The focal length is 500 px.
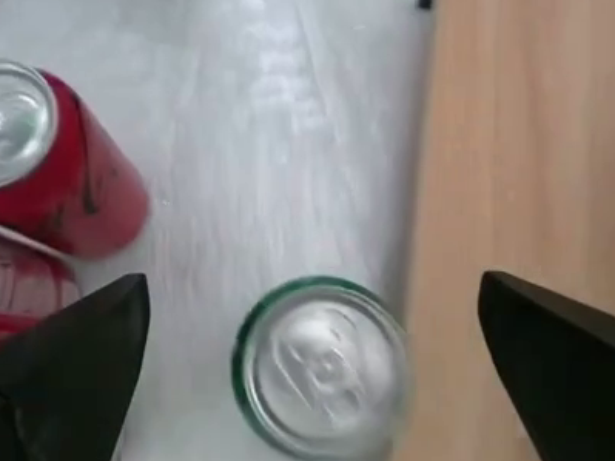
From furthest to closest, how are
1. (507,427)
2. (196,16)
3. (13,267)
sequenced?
(196,16)
(507,427)
(13,267)

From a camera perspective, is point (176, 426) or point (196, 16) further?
point (196, 16)

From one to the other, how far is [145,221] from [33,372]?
9.51 inches

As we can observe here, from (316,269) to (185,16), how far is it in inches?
7.47

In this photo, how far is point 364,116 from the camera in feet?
1.046

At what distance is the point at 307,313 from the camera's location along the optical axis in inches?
6.49

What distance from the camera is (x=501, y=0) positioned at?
291 millimetres

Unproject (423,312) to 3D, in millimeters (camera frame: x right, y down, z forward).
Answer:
(55, 39, 249)

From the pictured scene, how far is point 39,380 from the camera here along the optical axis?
6.3 cm

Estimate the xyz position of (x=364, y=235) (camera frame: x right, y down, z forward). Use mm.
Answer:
(33, 3, 302)

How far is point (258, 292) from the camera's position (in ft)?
0.952

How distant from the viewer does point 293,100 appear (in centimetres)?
31.8

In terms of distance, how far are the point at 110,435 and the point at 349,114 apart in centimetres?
26.3

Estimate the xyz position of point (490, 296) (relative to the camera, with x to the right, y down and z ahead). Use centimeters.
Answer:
(3.7, 1.4, 10.7)

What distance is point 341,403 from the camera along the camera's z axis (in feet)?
0.529

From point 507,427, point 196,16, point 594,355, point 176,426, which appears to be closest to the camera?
point 594,355

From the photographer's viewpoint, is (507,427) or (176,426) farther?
(176,426)

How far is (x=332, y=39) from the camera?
33.0cm

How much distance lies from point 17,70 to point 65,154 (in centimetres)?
3.6

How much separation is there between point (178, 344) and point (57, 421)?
0.219m

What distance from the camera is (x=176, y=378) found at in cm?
27.6

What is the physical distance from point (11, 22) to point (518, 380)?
0.367m

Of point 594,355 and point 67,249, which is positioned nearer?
point 594,355
